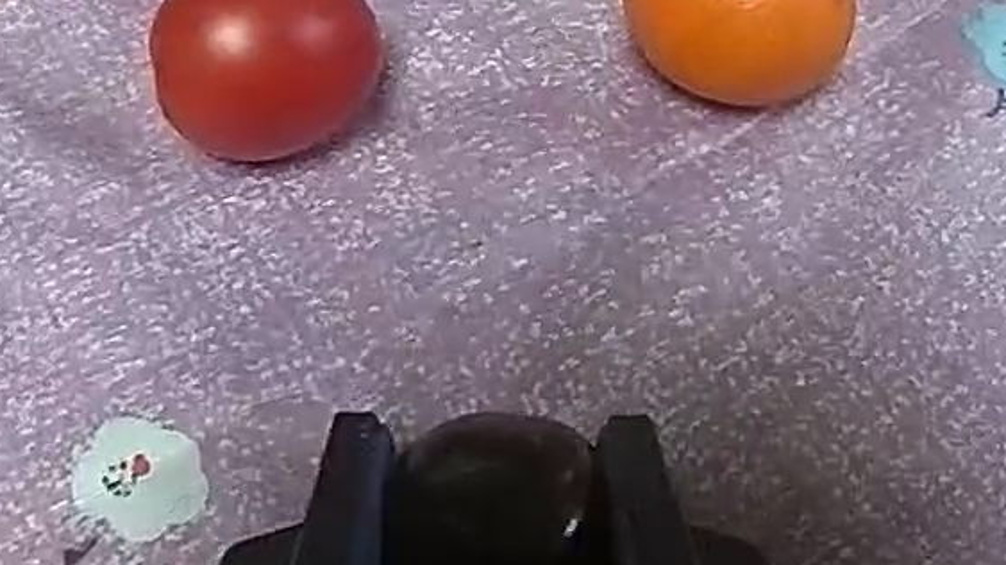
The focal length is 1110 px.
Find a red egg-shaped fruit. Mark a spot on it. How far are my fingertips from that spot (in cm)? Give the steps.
Where the fingertips would meet: at (491, 450), depth ≈ 13.1 cm
Red egg-shaped fruit: at (259, 47), depth ≈ 14.2 cm
Forward = object depth - fingertip depth = 14.2 - 13.1 = 1.1 cm
Right of the fingertips ≈ -3.0 cm
Down from the fingertips ≈ -5.0 cm
Straight-line distance = sqrt(forward^2 + right^2 + down^2) = sqrt(1.1^2 + (-3.0)^2 + (-5.0)^2) = 5.9 cm
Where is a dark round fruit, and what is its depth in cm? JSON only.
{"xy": [499, 548], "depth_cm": 10.4}
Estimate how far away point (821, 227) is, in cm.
14.9
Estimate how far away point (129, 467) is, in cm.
12.5
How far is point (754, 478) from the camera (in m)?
0.126
